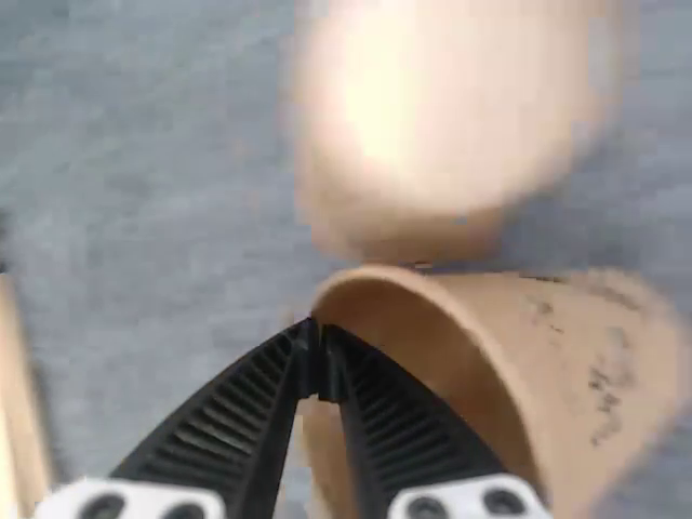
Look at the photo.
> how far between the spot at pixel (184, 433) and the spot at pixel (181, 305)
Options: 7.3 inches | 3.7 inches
3.7 inches
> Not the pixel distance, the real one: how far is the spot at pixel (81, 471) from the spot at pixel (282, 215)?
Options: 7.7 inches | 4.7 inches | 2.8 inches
4.7 inches
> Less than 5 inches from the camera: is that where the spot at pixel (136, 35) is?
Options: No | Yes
No
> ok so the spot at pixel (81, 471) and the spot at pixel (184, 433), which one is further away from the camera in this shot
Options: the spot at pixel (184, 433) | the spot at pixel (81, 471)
the spot at pixel (81, 471)
